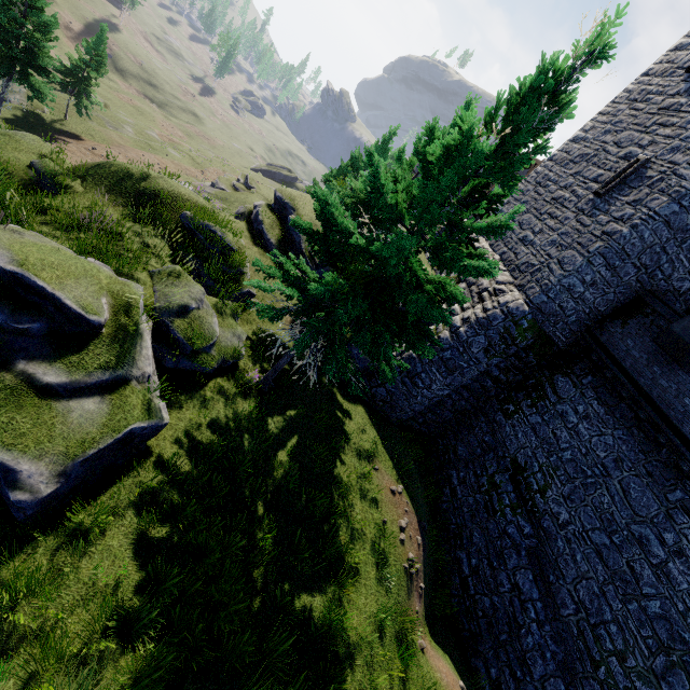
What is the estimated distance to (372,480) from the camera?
12805 millimetres

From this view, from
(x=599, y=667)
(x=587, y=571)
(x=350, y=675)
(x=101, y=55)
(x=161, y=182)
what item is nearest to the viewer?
(x=350, y=675)

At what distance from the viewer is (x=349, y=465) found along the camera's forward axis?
41.3 feet

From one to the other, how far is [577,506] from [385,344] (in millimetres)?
10740

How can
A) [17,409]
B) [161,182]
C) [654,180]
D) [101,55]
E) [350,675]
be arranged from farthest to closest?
[101,55] > [161,182] > [654,180] > [350,675] > [17,409]

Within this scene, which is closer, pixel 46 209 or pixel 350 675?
pixel 350 675

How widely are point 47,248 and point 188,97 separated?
311 ft

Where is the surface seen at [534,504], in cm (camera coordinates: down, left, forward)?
(649, -772, 1407)

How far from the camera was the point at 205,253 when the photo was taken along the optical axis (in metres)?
14.4

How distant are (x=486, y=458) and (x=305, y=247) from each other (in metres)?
15.1

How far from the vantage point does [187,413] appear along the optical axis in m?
10.4

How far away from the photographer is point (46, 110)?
124 ft

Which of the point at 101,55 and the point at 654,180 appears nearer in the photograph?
the point at 654,180

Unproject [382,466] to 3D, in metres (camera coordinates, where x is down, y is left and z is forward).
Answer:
(4.82, -1.48, 13.72)

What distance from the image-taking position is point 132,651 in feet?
20.2

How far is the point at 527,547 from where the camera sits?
13.4m

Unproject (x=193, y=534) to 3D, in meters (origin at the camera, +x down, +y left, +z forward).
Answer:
(4.42, 3.54, 8.06)

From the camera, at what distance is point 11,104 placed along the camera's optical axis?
33.3 metres

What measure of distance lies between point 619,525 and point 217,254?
59.0 ft

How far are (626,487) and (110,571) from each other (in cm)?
1541

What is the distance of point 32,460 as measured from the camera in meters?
6.43

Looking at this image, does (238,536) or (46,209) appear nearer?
(238,536)

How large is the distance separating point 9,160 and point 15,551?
14.0 meters
